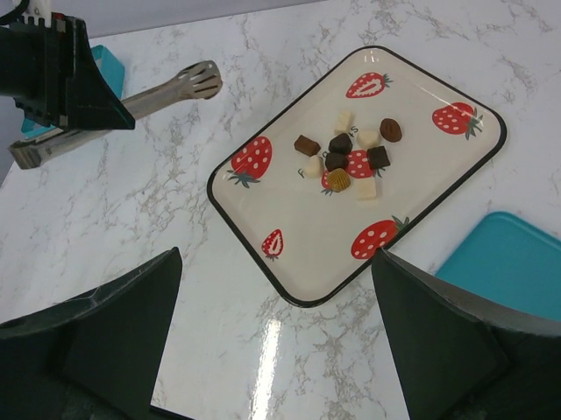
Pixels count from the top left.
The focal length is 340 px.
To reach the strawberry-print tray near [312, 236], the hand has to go right.
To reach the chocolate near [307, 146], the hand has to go right.
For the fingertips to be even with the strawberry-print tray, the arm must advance nineteen centimetres.
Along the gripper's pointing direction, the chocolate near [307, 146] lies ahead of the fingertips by thirty-one centimetres.
